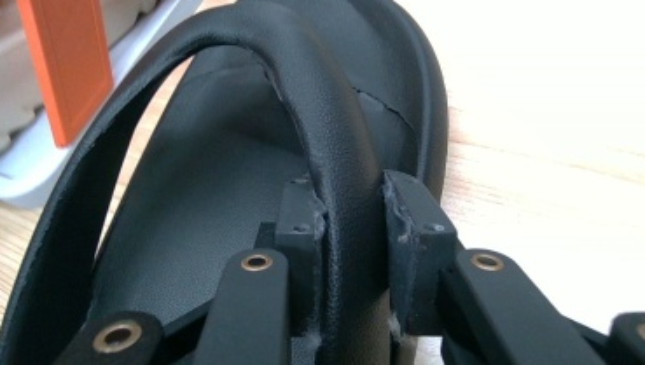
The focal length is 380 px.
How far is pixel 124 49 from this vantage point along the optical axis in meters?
0.195

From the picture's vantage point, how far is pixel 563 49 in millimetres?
161

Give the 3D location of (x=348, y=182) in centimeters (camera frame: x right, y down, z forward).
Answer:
(0.6, 0.0, 8.4)

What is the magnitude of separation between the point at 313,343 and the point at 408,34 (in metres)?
0.131

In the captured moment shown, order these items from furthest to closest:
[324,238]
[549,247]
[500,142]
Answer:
[500,142], [549,247], [324,238]

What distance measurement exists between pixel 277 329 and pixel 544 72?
158mm

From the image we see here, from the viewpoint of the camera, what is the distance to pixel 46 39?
0.148 m

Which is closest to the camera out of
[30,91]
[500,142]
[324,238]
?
[324,238]

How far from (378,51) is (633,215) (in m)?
0.110

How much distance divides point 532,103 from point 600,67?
33mm

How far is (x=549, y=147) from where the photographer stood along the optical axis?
142 mm

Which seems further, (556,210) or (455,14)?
(455,14)

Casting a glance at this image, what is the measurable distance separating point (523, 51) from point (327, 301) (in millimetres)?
148

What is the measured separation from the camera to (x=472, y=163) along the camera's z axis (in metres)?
0.145

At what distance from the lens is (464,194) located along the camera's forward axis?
0.457ft

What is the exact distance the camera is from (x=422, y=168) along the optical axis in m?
0.120

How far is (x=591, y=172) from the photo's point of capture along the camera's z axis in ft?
0.442

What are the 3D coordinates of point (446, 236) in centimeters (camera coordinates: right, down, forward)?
(2.3, 1.0, 7.1)

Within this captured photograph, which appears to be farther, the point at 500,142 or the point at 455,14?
the point at 455,14

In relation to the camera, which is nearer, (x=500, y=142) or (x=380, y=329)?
(x=380, y=329)

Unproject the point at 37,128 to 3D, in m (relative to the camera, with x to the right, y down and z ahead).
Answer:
(-0.137, -0.026, 0.180)

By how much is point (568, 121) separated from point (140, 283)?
0.530ft

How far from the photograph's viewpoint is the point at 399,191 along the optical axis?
0.278 ft
